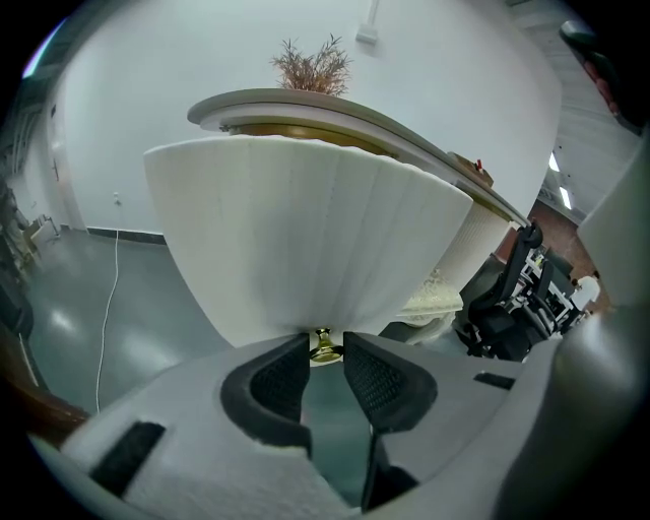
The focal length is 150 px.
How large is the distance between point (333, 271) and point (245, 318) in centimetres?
7.8

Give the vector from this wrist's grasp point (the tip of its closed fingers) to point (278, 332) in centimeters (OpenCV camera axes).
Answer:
(-4.5, 0.5, 0.2)

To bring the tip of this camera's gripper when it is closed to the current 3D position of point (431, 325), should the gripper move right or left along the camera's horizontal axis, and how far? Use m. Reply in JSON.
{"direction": "right", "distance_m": 0.412}

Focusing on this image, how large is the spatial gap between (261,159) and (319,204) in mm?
35

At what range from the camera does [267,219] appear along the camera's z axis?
7.6cm

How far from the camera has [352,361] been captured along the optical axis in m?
0.100

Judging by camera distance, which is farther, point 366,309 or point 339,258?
point 366,309

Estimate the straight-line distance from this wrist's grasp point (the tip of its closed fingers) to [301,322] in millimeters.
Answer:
26

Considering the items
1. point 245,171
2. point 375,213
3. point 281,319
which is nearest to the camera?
point 245,171

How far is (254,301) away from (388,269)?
0.318ft

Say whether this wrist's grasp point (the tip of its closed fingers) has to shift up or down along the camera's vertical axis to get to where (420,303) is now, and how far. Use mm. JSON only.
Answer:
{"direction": "down", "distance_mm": 72}

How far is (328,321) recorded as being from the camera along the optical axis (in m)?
0.111

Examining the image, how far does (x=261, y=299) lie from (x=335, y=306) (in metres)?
0.052

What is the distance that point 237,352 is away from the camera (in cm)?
7.5

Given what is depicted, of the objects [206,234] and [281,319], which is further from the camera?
[281,319]

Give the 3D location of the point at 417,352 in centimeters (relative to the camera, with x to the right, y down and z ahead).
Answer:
(5.3, 5.3, 7.1)

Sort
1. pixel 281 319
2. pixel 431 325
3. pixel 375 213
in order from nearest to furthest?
pixel 375 213
pixel 281 319
pixel 431 325

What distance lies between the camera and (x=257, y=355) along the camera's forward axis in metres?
0.075

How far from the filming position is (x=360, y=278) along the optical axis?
10.2 centimetres

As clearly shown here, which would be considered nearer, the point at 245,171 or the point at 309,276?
the point at 245,171

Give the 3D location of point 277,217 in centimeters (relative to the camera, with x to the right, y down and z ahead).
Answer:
(-2.5, -2.2, 7.6)

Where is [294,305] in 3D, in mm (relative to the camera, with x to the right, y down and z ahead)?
(-21, 32, 103)

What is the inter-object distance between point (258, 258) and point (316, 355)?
8.3cm

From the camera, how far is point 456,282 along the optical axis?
572mm

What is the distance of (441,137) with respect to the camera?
57.9 centimetres

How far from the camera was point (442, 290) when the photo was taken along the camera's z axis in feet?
1.401

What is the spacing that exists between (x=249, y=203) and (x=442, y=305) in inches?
21.44
